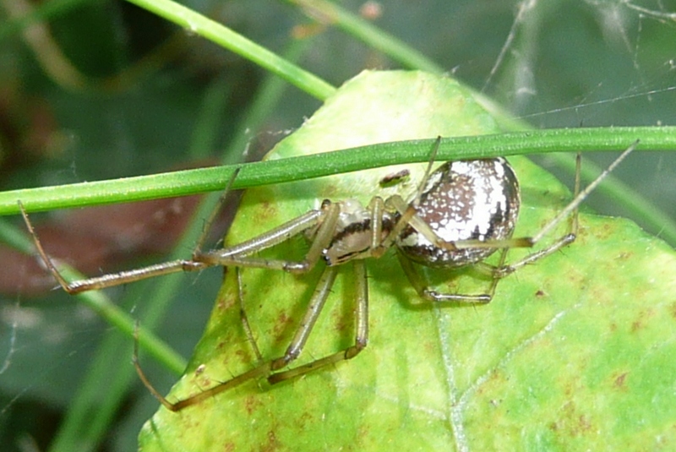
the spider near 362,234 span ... 0.016 metres
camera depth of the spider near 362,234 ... 0.032 metres
